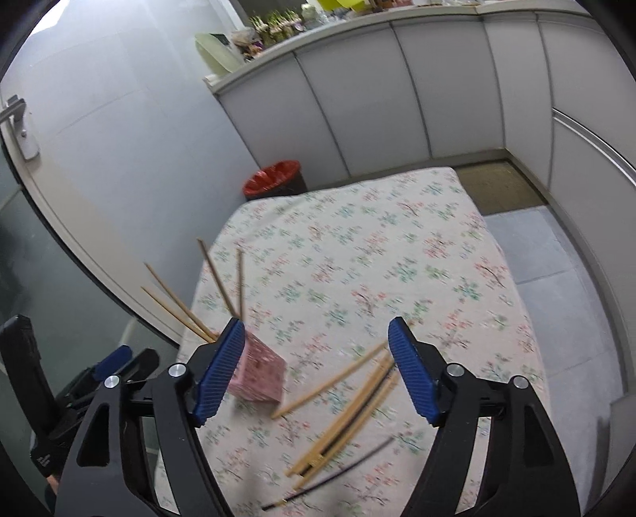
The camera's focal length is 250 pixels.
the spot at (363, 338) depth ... 324 millimeters
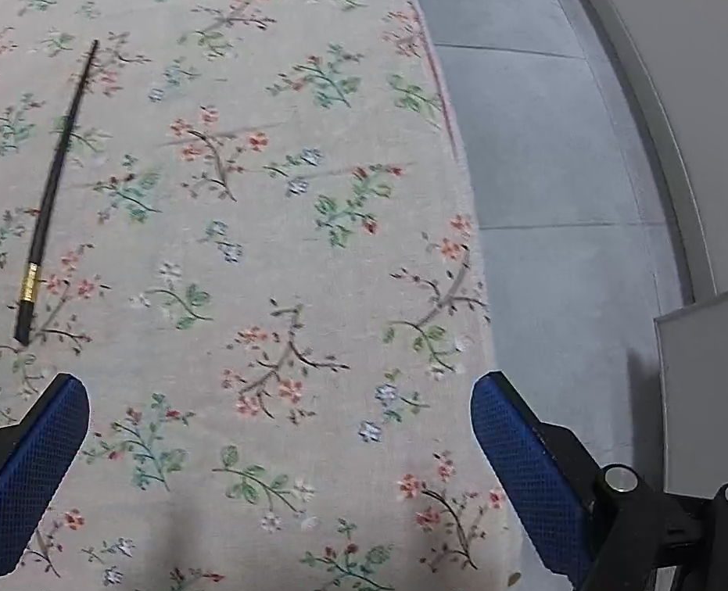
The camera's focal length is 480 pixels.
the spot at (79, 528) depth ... 182 millimeters
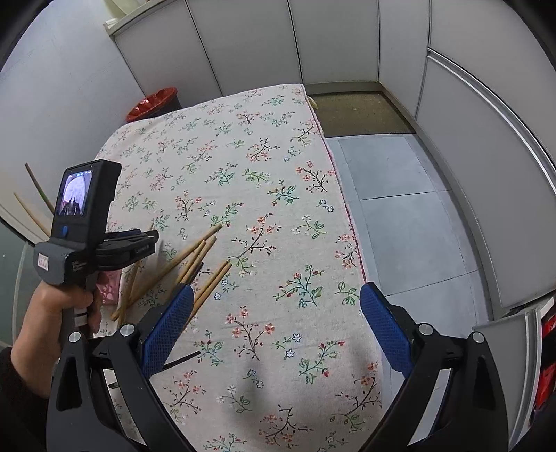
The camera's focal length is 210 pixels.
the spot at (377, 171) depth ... 656 millimeters
